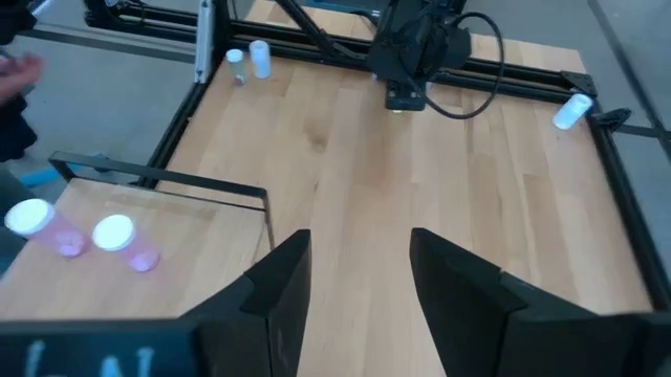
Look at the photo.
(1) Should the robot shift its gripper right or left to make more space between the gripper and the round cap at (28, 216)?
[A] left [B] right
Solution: [B]
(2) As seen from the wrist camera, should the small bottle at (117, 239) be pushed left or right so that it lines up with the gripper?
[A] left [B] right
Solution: [B]
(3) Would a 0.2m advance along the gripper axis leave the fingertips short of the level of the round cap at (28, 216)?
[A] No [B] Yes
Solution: [A]
